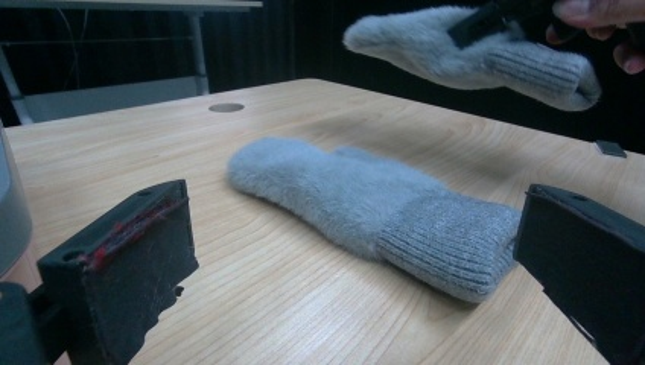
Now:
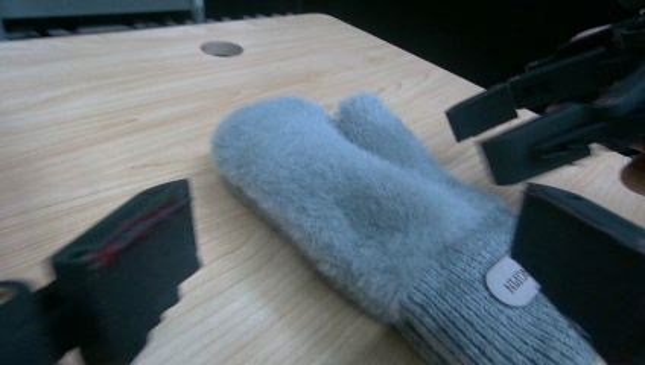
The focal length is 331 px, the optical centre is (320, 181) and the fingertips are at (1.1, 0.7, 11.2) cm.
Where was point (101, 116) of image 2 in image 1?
[130, 155]
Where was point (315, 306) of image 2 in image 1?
[315, 255]
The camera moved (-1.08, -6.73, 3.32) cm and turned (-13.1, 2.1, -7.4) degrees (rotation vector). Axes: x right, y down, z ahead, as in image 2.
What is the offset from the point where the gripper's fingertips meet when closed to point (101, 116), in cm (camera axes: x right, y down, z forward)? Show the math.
In image 1: (130, 155)
Lens distortion: small
Corrected for the turn = (130, 155) rotated by (13.1, -2.1, 7.4) degrees = (113, 47)
Shift in y = 47 - 116 = -69 px
Pixels from centre = 47 - 181 = -134 px
Depth = (focal length * move down - pixels from centre * move ahead) / shift = (331 * (-6.73) - (-134) * 3.32) / (-69) = (-2227.63 - (-444.88)) / (-69) = -1782.75 / (-69) = 25.8 cm
Right of the camera: about -17.3 cm
Down from the camera: about -5.2 cm
From the fingertips = (right, down, depth) - fingertips = (-17.3, -5.2, 25.8) - (1.1, 0.7, 11.2) = (-18.4, -5.9, 14.6) cm
If I closed now, would that point be between the fingertips? no
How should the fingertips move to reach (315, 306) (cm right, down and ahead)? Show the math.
In image 1: (315, 255)
Lens distortion: small
Corrected for the turn = (315, 255) rotated by (13.1, -2.1, 7.4) degrees = (299, 176)
Shift in y = 176 - 306 = -130 px
Pixels from centre = 176 - 181 = -5 px
Depth = (focal length * move down - pixels from centre * move ahead) / shift = (331 * (-6.73) - (-5) * 3.32) / (-130) = (-2227.63 - (-16.6)) / (-130) = -2211.03 / (-130) = 17.0 cm
Right of the camera = (x - centre x) * depth / focal length = (315 - 320) * 17.0 / 331 = -0.3 cm
Down from the camera = (y - centre y) * depth / focal length = (306 - 181) * 17.0 / 331 = 6.4 cm
From the fingertips = (right, down, depth) - fingertips = (-0.3, 6.4, 17.0) - (1.1, 0.7, 11.2) = (-1.4, 5.7, 5.8) cm
If I closed now, would that point be between the fingertips? no
